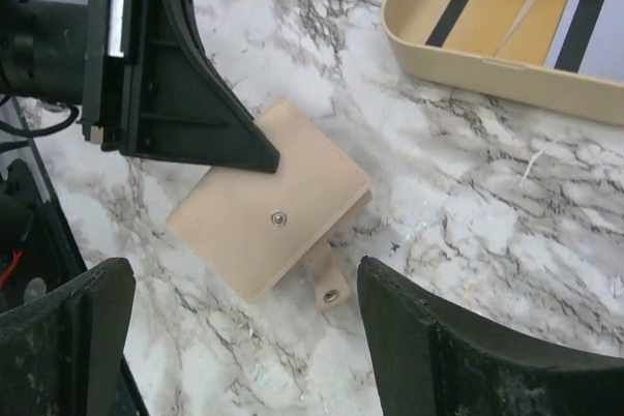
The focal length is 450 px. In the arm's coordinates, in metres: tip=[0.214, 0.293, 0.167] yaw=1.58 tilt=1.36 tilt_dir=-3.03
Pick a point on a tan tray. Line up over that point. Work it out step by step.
Tan tray: pixel (605, 100)
Going straight down, the gripper lands at: (365, 342)
Gap right in the picture ~ 0.149 m
Gap up in the picture ~ 0.105 m
Picture right, in the arm's axes = (cos(yaw), sin(yaw)) = (cos(1.58), sin(1.58)) = (-0.009, 1.000)
Picture up, in the arm's axes = (-sin(yaw), cos(yaw)) = (-1.000, -0.009)
Move = gap right * picture right + gap up * picture up = 0.149 * (-0.009, 1.000) + 0.105 * (-1.000, -0.009) = (-0.106, 0.148) m
Target = tip + move = (0.214, 0.293) + (-0.106, 0.148) = (0.108, 0.441) m
Distance to move = sqrt((-0.106)**2 + 0.148**2) = 0.182 m
Already lined up (within 0.02 m)? 0.182 >= 0.02, so no
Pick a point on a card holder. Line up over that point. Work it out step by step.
Card holder: pixel (255, 219)
Going straight down, the gripper lands at: (365, 342)
Gap right in the picture ~ -0.040 m
Gap up in the picture ~ 0.063 m
Picture right, in the arm's axes = (cos(yaw), sin(yaw)) = (cos(1.58), sin(1.58)) = (-0.009, 1.000)
Picture up, in the arm's axes = (-sin(yaw), cos(yaw)) = (-1.000, -0.009)
Move = gap right * picture right + gap up * picture up = -0.040 * (-0.009, 1.000) + 0.063 * (-1.000, -0.009) = (-0.063, -0.041) m
Target = tip + move = (0.214, 0.293) + (-0.063, -0.041) = (0.151, 0.252) m
Distance to move = sqrt((-0.063)**2 + (-0.041)**2) = 0.075 m
Already lined up (within 0.02 m)? 0.075 >= 0.02, so no
